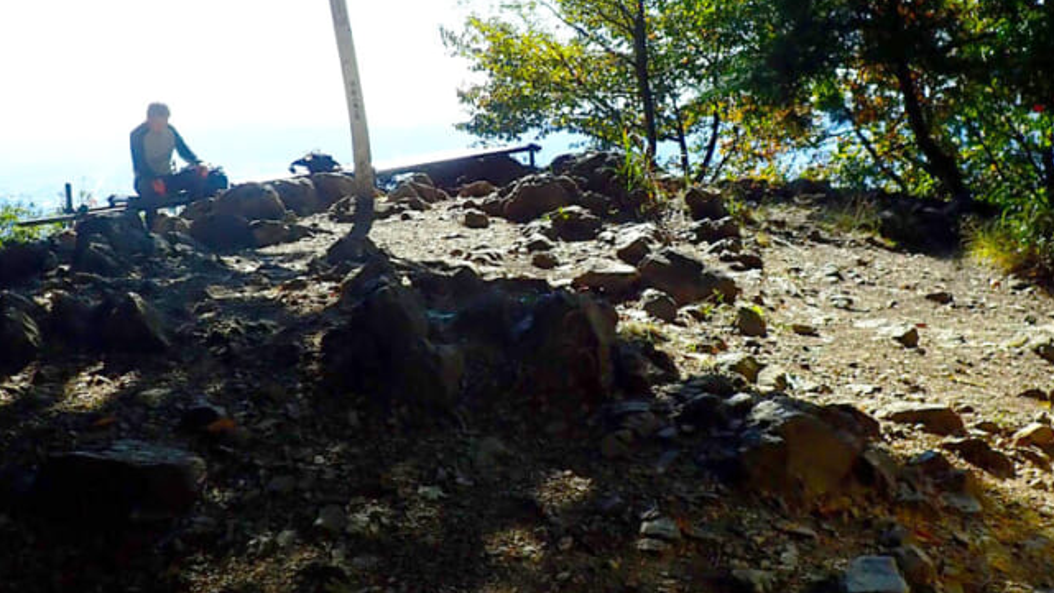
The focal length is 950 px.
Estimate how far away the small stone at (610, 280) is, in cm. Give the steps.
Opposite edges: (580, 271), (641, 289)
Physical span: about 35.1 cm
Apparent span = sqrt((641 - 580)^2 + (289 - 271)^2) = 64 px
Distance from the camera = focal length * physical span / apparent span = 950 * 35.1 / 64 = 521.0 cm
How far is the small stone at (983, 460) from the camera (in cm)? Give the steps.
Opposite edges: (948, 439), (1012, 478)
Physical span: about 28.8 cm
Apparent span = sqrt((1012 - 948)^2 + (478 - 439)^2) = 75 px
Distance from the camera = focal length * physical span / apparent span = 950 * 28.8 / 75 = 364.8 cm
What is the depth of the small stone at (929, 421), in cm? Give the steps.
Opposite edges: (882, 419), (963, 421)
Physical span: about 32.6 cm
Apparent span = sqrt((963 - 882)^2 + (421 - 419)^2) = 81 px
Distance from the camera = focal length * physical span / apparent span = 950 * 32.6 / 81 = 382.3 cm
